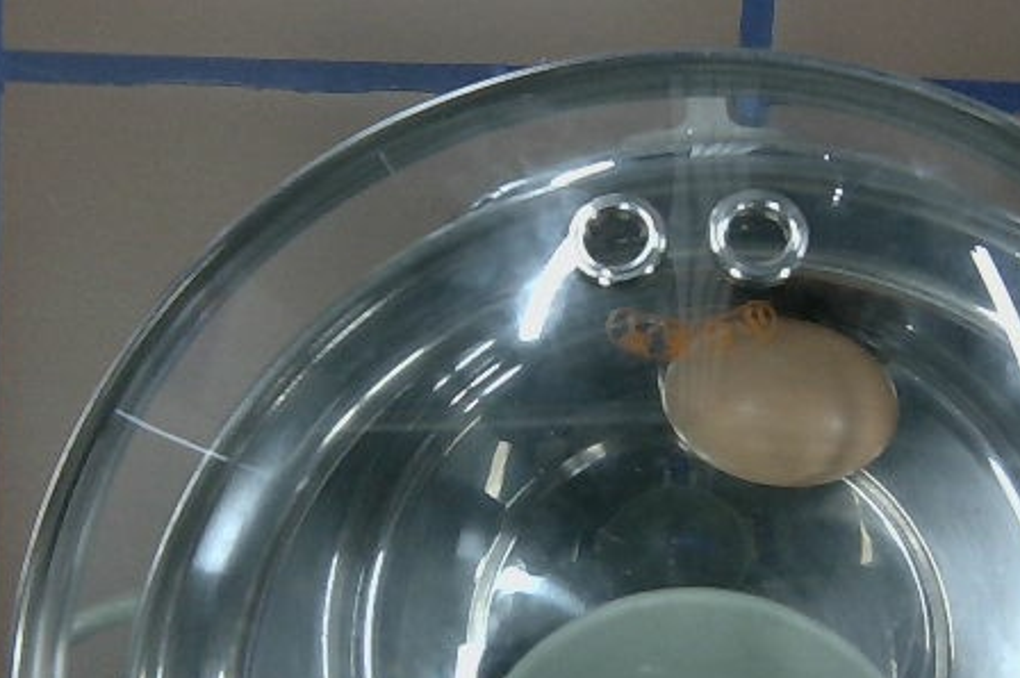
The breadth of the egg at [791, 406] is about 5.2cm.
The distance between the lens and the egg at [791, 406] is 24.9cm.
